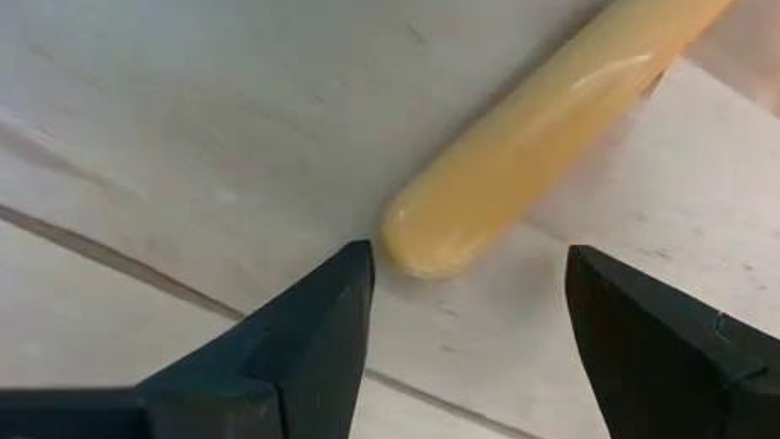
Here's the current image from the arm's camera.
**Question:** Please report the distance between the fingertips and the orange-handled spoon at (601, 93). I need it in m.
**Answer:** 0.041 m

